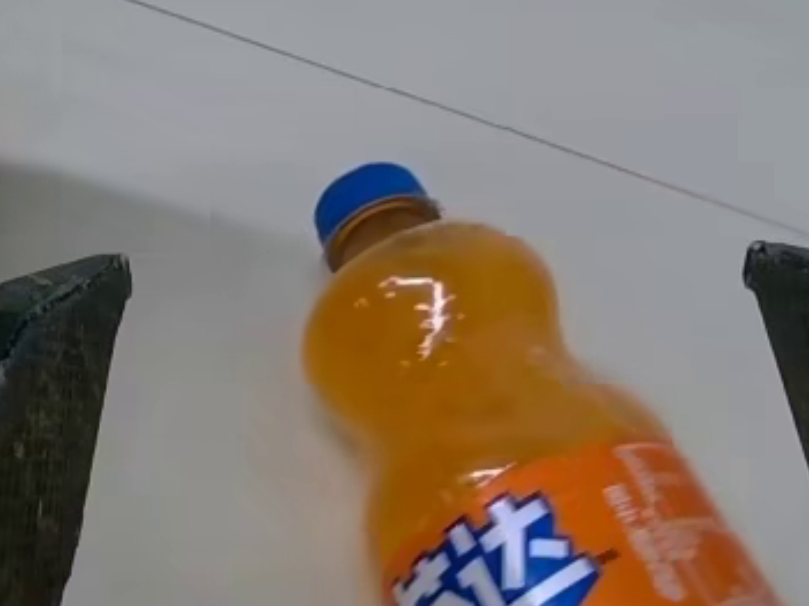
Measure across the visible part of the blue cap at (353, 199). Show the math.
Physical span ≈ 2.7 cm
Opposite edges: (314, 216), (412, 175)
Span in pixels = √((412 - 314)² + (216 - 175)²) = 106 px
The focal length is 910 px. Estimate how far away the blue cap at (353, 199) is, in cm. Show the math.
Depth = focal length · physical span / span in pixels = 910 · 2.7 / 106 = 23.2 cm
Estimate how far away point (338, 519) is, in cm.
19.4
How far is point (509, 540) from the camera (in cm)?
14.9
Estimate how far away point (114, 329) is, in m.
0.099
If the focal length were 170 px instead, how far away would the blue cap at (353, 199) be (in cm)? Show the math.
Depth = focal length · physical span / span in pixels = 170 · 2.7 / 106 = 4.3 cm
